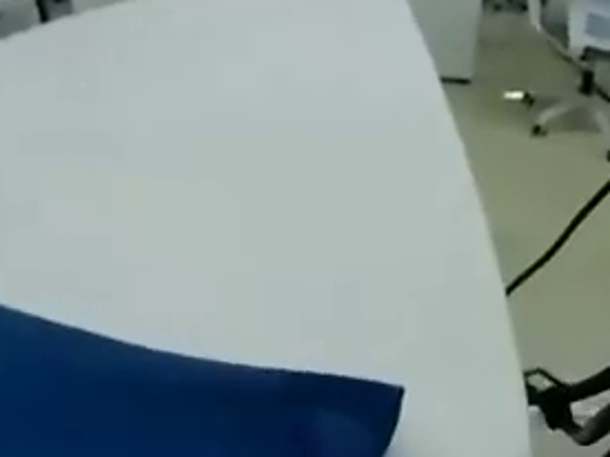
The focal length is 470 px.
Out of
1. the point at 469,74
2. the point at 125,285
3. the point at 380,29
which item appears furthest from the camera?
the point at 469,74

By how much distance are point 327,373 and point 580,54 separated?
1.750 m

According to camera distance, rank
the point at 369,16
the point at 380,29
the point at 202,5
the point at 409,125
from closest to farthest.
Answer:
the point at 409,125 < the point at 380,29 < the point at 369,16 < the point at 202,5

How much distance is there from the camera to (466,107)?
197.5 cm

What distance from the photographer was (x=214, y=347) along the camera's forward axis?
170 mm

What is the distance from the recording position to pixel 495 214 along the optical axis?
4.668 ft

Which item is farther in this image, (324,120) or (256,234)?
(324,120)

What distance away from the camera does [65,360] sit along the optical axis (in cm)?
16.6

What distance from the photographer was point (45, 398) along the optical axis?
0.151 meters

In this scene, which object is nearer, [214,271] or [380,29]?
[214,271]

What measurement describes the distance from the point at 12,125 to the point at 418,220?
0.400 m

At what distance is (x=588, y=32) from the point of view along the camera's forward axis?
4.522ft

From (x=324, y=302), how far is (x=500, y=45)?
3041 mm

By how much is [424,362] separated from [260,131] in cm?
19.4

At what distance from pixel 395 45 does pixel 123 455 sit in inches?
16.31

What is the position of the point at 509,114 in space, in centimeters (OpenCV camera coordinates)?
(89.2, -53.5, 191.9)

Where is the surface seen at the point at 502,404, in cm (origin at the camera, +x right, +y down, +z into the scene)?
(6.7, 5.7, 14.0)

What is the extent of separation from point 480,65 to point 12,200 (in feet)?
8.387

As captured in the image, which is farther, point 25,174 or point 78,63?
point 78,63

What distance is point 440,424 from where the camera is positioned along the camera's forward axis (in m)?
0.137

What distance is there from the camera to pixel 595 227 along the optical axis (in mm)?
1354

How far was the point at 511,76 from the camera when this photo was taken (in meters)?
2.255

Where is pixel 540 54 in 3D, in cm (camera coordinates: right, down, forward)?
(145.3, -115.9, 257.9)
